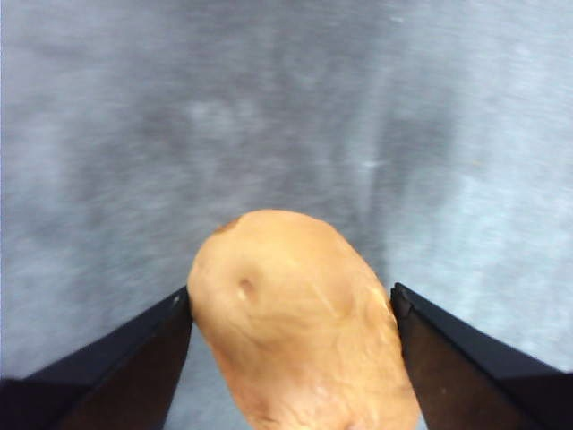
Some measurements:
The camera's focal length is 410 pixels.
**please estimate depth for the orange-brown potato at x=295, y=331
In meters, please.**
0.105 meters

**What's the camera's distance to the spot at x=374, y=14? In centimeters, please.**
16.2 centimeters

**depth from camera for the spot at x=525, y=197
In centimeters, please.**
18.9 centimeters

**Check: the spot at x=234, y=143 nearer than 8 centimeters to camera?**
no

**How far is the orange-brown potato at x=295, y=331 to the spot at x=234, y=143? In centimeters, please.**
7.9 centimeters

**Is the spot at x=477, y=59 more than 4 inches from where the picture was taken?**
yes

